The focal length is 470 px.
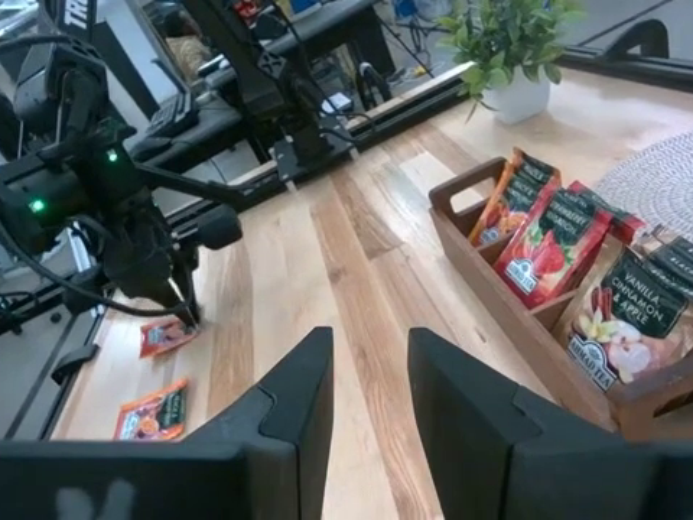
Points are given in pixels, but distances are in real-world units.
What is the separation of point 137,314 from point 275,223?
228mm

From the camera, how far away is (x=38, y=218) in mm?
364

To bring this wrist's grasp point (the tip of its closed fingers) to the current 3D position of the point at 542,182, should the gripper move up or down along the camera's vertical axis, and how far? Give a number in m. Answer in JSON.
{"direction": "up", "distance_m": 0.075}

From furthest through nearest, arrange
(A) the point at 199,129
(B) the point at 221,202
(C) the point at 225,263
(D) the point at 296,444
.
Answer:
(A) the point at 199,129
(B) the point at 221,202
(C) the point at 225,263
(D) the point at 296,444

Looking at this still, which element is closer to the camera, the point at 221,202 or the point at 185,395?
the point at 185,395

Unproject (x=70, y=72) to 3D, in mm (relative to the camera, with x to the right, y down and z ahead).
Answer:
(-236, -160, 389)

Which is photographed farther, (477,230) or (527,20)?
(527,20)

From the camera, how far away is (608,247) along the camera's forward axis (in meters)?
0.244

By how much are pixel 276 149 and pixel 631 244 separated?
24.53 inches

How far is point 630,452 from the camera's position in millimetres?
40

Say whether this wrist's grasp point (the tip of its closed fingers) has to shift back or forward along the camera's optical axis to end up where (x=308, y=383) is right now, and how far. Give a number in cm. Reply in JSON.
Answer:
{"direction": "back", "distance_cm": 3.4}

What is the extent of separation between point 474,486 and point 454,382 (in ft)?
0.051

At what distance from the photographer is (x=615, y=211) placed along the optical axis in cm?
27.4

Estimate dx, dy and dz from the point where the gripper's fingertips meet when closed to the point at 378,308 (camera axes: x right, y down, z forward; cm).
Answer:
(2.2, 2.2, 29.7)

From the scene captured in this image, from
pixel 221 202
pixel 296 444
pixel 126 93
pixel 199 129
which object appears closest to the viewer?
pixel 296 444

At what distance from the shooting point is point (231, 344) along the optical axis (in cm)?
45.2

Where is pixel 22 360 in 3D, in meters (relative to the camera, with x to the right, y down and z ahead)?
(-1.885, 0.583, 2.620)

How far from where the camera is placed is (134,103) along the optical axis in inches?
147.45

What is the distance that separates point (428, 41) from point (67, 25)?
14.001ft

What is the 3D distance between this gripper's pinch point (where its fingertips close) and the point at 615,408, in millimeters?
146

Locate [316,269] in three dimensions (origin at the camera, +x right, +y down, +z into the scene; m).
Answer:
(-0.032, 0.010, 0.500)

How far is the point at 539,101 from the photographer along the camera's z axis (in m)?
0.558

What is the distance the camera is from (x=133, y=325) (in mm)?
569

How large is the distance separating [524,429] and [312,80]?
0.700m

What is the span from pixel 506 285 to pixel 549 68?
33.0cm

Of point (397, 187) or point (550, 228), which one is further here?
point (397, 187)

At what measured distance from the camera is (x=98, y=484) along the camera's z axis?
1.38 inches
